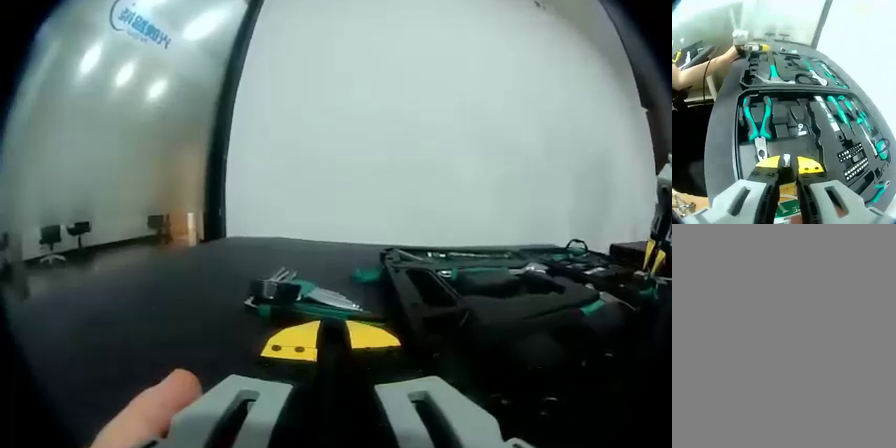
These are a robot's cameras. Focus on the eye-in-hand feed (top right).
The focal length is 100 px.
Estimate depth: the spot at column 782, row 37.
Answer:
74.2 centimeters
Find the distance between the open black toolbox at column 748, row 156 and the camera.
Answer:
12.3 centimeters
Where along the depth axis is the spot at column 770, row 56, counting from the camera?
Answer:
34.4 centimeters
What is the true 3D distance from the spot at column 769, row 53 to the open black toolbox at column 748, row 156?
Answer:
39.3 centimeters
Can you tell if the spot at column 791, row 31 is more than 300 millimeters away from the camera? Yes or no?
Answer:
yes
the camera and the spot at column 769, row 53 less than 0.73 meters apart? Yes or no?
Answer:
yes
